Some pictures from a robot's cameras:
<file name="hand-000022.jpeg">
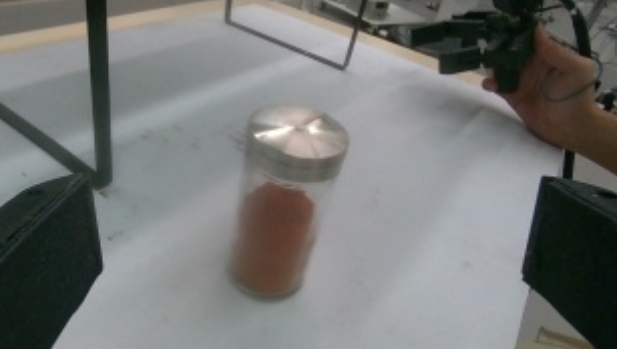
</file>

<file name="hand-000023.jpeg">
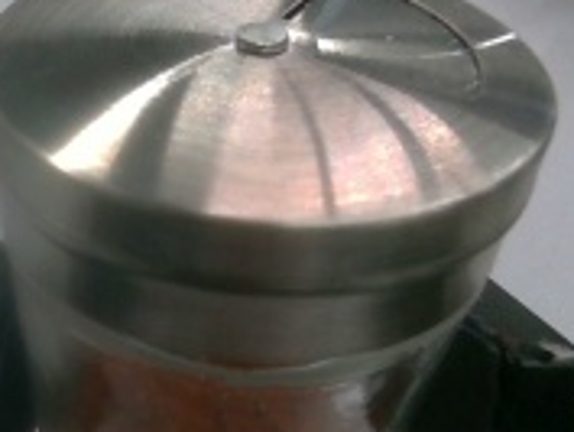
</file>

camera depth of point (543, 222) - 23.1 cm
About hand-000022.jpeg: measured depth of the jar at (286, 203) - 20.6 cm
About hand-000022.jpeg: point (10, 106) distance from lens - 33.8 cm
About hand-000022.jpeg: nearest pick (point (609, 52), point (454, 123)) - Point (454, 123)
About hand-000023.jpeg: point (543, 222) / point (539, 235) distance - 0.7 cm
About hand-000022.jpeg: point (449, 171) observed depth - 41.0 cm
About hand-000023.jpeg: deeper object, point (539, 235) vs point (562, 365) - Point (539, 235)
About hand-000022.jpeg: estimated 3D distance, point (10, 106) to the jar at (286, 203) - 28.0 cm
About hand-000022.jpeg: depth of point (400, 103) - 51.3 cm
